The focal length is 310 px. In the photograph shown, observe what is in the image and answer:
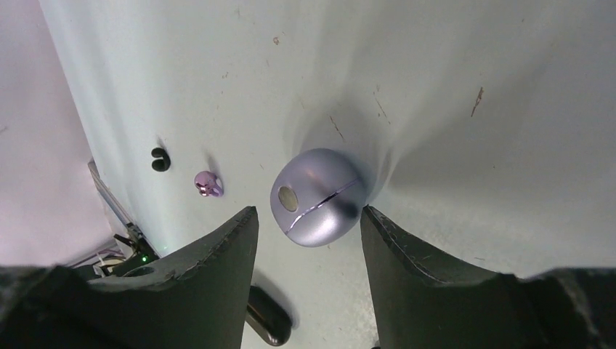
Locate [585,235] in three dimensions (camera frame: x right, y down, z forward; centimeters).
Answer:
(9.1, 2.0, 10.2)

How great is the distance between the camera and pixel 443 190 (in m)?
0.13

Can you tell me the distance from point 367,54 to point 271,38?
0.06 metres

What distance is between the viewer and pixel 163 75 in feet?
0.89

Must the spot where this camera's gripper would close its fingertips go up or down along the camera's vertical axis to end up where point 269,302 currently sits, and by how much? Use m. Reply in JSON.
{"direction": "down", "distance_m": 0.100}

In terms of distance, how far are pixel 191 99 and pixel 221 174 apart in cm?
6.6

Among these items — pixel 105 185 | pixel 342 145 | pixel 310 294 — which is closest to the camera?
pixel 342 145

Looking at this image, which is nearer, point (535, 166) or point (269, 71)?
point (535, 166)

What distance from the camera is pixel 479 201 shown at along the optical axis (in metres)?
0.12

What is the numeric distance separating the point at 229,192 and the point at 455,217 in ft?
0.63

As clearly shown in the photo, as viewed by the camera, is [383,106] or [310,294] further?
[310,294]

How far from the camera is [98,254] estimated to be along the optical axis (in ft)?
2.86

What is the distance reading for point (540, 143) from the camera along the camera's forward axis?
10.1 centimetres

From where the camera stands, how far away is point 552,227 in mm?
108

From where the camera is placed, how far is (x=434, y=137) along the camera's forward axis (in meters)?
0.12

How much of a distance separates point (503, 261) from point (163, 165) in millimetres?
326

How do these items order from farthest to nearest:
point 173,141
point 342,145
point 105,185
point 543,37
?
point 105,185 > point 173,141 > point 342,145 > point 543,37

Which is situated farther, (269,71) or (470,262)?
(269,71)

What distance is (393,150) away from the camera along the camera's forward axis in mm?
141

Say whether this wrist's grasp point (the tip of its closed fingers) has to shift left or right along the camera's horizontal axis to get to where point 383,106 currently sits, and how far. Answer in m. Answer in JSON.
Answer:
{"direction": "right", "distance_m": 0.032}

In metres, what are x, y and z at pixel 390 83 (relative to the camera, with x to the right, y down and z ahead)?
(0.033, -0.038, 0.129)

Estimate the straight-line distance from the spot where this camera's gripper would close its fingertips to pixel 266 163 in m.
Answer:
0.08

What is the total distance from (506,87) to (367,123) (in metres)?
0.06

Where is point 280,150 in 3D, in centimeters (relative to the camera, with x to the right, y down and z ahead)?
(-1.9, -1.6, 19.8)

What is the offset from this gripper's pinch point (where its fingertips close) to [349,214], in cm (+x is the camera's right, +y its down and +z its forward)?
(1.8, 0.1, -0.4)

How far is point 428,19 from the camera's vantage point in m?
0.11

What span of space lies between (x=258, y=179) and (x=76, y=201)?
75.2 cm
